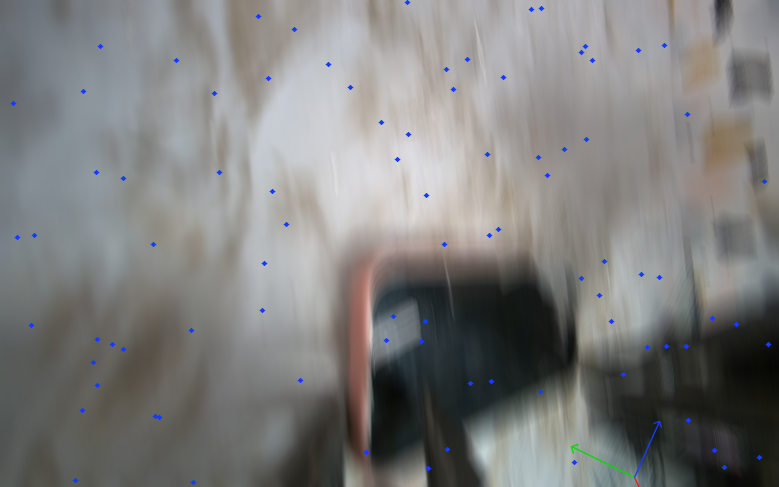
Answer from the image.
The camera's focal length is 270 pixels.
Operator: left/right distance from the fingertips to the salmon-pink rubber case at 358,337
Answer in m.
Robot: Left 0.008 m
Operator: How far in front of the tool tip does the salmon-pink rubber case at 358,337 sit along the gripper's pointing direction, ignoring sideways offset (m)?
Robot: Approximately 0.010 m
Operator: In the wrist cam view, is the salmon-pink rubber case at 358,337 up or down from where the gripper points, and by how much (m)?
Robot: Up 0.023 m
